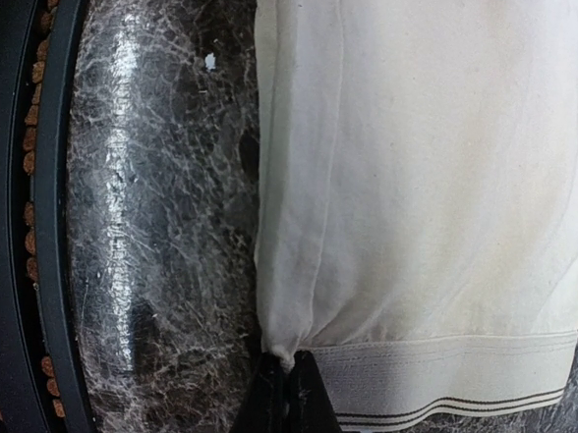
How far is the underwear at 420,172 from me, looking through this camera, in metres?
0.100

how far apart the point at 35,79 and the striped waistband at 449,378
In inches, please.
7.1

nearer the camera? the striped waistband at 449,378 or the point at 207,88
point at 207,88

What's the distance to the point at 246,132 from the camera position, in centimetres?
9.2

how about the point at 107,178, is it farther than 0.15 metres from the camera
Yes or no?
no

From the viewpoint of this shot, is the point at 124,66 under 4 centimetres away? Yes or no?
no

